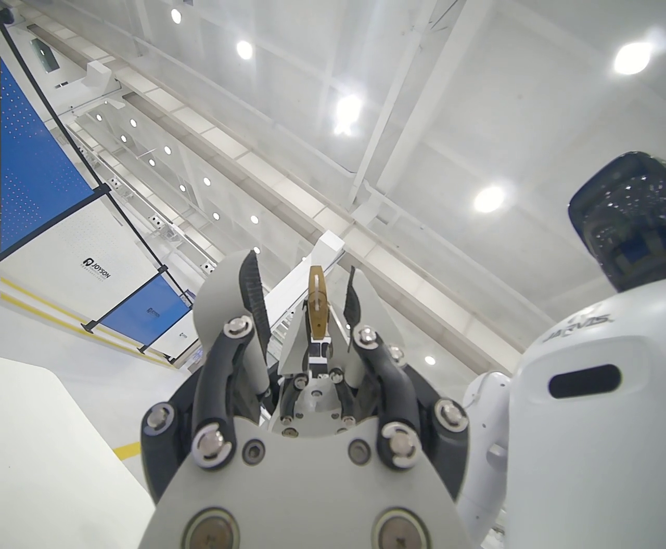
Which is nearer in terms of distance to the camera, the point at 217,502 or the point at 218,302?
the point at 217,502

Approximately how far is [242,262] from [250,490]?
0.273 feet

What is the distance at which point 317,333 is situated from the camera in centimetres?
15.7

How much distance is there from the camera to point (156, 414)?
75 millimetres

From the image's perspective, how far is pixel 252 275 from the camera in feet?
0.387

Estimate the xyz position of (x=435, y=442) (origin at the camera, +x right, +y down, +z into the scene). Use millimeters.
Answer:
(35, 47, 69)

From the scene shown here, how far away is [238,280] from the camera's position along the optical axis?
0.106 meters

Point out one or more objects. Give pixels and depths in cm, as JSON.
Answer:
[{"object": "key", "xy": [317, 303], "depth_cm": 15.8}]

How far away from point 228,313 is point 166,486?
5.6 cm

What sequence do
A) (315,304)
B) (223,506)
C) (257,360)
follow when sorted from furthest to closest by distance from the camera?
(315,304) > (257,360) > (223,506)

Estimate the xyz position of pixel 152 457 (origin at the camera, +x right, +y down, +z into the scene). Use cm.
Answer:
(-4.5, 5.1, 6.6)

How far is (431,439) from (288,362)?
0.307 feet

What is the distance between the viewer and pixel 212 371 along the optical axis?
0.258ft

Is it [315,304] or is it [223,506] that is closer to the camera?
[223,506]

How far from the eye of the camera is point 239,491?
0.055 meters

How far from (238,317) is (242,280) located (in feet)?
0.058

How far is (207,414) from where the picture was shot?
6.9cm

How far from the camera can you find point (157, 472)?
0.064m
